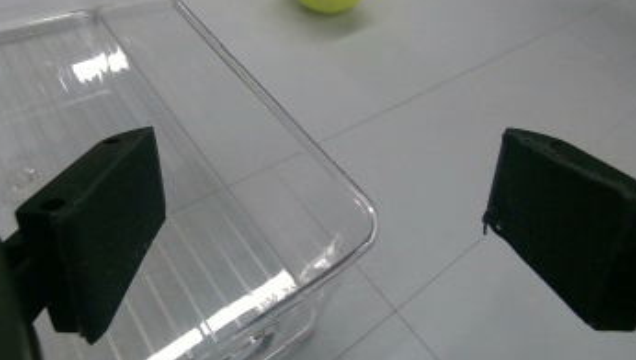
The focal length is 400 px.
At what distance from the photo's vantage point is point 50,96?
0.670 ft

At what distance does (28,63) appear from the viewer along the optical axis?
218mm

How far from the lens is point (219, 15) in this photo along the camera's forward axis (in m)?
0.278

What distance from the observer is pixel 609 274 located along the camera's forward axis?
0.231 ft

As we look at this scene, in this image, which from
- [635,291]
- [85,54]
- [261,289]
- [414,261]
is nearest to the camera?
[635,291]

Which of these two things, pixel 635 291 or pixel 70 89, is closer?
pixel 635 291

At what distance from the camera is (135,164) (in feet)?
0.277

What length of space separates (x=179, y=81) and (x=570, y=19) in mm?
357

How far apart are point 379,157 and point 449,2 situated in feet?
0.692

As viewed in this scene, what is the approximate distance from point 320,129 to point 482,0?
244 mm

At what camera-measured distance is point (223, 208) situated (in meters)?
0.180

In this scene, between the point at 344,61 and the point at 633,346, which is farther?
the point at 344,61

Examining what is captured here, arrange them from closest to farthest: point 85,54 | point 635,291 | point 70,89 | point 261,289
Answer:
point 635,291 → point 261,289 → point 70,89 → point 85,54

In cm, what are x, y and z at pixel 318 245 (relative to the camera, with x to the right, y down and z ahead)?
(0.0, 2.9, 17.8)

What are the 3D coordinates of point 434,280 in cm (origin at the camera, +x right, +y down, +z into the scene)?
(5.2, 4.5, 17.9)

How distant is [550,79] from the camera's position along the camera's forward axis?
302 millimetres

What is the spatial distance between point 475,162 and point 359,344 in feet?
0.424

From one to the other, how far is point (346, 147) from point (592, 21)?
1.042ft

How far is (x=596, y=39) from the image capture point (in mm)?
358

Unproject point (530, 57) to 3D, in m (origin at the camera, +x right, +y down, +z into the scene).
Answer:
(0.165, -0.095, 0.316)

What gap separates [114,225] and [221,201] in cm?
10.6

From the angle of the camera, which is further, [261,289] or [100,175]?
[261,289]

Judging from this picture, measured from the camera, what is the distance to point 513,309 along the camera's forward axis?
17.7cm
